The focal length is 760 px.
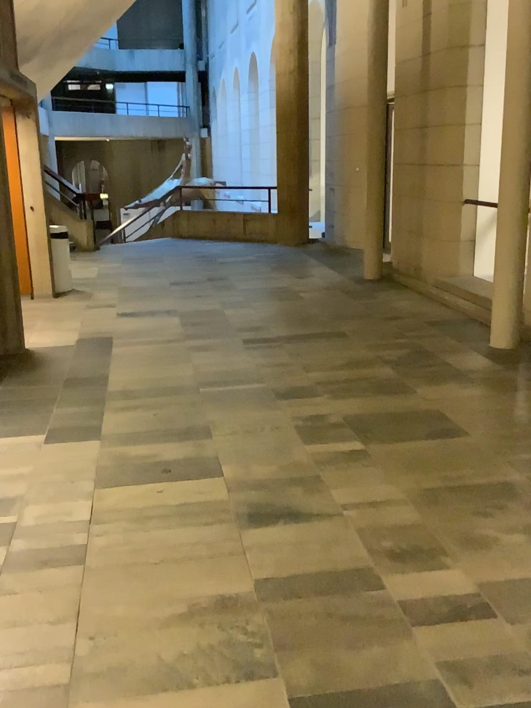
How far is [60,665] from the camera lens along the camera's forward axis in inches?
89.8

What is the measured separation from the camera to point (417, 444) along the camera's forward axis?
3.95 meters

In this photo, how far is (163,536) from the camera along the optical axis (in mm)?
3031

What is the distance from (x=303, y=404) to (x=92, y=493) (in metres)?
1.57

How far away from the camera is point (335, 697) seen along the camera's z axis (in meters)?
2.14

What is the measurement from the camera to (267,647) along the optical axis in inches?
92.7

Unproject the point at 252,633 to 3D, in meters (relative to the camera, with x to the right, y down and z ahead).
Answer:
(-0.04, 0.88, 2.42)

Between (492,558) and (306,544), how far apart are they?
0.69 metres

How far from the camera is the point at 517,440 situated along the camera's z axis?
3.97m

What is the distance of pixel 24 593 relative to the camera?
2.64m

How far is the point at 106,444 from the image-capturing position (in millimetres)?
4018

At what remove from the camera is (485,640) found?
2.37m

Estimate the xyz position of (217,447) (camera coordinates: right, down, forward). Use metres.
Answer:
(-0.25, 0.49, 3.95)

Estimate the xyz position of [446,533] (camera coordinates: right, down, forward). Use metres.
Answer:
(0.71, 0.71, 3.03)

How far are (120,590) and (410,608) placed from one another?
3.24 ft
